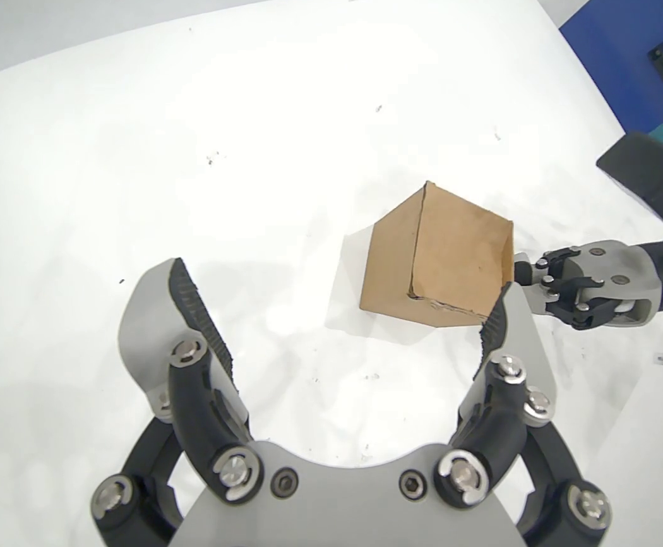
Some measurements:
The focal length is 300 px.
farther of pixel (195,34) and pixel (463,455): pixel (195,34)
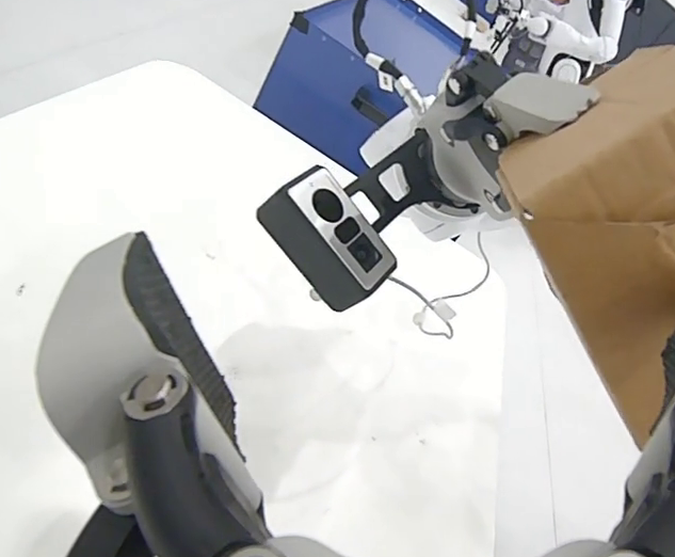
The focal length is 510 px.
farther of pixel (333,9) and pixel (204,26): pixel (204,26)
